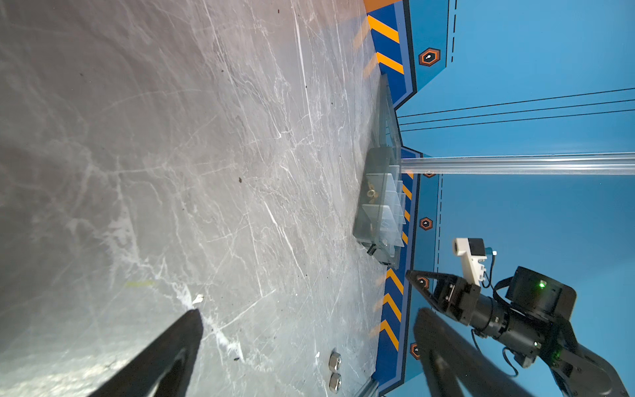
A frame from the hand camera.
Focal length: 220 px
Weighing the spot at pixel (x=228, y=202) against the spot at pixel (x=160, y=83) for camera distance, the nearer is the spot at pixel (x=160, y=83).
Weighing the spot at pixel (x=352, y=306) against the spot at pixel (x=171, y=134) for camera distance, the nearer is the spot at pixel (x=171, y=134).
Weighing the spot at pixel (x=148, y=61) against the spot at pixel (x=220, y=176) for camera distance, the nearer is the spot at pixel (x=148, y=61).
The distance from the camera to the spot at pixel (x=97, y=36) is 4.0 inches.
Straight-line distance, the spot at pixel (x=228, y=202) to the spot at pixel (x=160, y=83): 3.3 inches.
